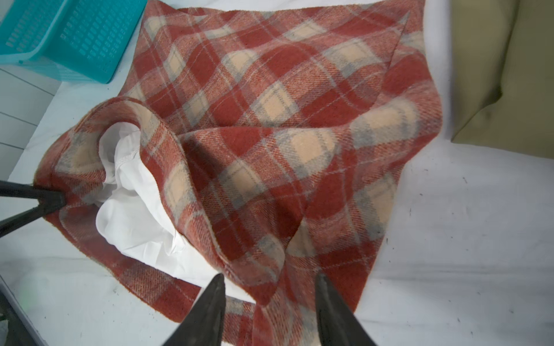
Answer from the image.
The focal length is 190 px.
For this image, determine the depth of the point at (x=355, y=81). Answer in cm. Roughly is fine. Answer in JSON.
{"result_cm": 19}
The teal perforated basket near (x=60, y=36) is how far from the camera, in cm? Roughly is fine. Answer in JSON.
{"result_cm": 30}
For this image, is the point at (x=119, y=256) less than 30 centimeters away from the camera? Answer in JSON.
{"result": true}
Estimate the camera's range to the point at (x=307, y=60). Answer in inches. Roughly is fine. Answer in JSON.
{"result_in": 8}
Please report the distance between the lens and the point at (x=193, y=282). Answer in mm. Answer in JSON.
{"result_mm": 186}
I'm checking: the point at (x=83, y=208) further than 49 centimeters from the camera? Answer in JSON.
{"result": false}
